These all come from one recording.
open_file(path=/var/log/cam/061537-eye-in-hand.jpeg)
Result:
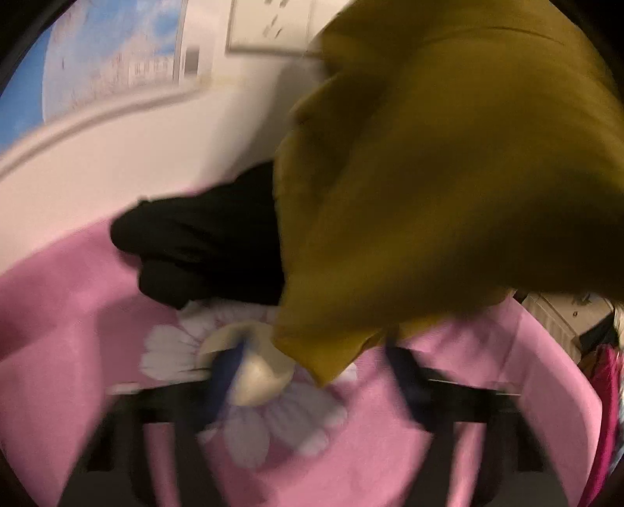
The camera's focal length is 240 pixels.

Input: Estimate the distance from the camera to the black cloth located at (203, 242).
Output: 5.6 inches
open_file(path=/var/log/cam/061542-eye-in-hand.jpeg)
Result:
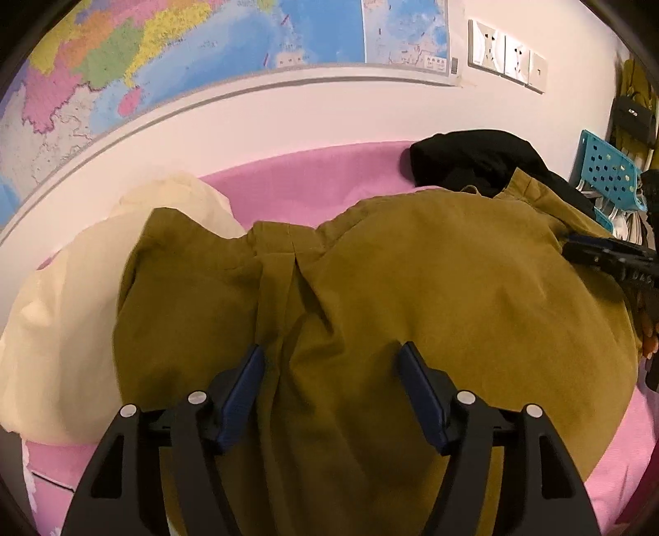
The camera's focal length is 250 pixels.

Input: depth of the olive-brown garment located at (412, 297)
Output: 4.5 inches
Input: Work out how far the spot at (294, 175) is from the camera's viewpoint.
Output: 11.8 inches
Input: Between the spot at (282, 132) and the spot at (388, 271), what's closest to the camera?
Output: the spot at (388, 271)
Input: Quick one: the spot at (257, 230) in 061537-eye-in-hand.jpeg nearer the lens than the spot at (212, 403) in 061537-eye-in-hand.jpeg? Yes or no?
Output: no
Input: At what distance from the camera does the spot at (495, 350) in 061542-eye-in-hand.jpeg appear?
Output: 4.1 inches
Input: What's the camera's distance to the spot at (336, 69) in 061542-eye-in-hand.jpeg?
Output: 8.7 inches
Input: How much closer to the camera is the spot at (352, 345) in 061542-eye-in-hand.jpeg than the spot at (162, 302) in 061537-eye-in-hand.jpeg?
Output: 1.2 inches
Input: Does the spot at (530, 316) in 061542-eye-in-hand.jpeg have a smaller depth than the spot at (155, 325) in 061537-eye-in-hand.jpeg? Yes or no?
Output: yes
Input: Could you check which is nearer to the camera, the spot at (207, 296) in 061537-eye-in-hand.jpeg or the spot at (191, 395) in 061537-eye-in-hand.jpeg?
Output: the spot at (191, 395) in 061537-eye-in-hand.jpeg
